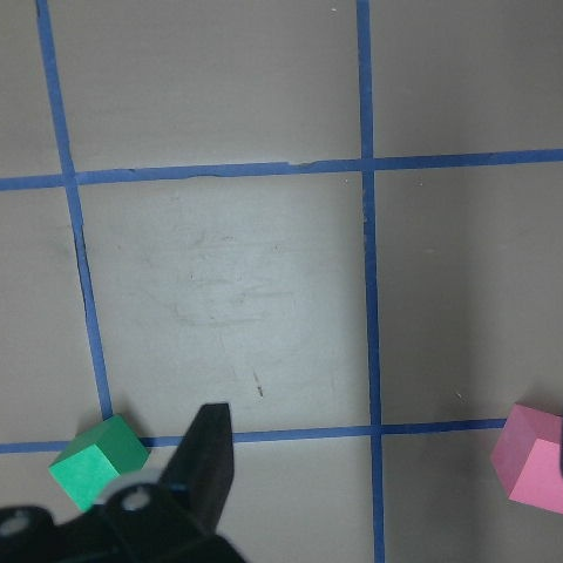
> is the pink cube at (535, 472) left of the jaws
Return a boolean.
false
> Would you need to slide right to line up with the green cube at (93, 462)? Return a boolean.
false
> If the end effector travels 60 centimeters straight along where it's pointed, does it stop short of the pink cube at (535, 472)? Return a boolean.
false
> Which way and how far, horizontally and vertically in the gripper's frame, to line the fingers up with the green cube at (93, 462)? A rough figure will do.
Move the gripper 23 centimeters left and 17 centimeters down.
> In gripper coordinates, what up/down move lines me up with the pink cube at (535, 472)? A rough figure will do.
The gripper's vertical error to the pink cube at (535, 472), expressed in its own frame, is 18 centimeters down.
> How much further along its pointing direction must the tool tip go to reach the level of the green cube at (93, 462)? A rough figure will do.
26 centimeters along the approach axis.
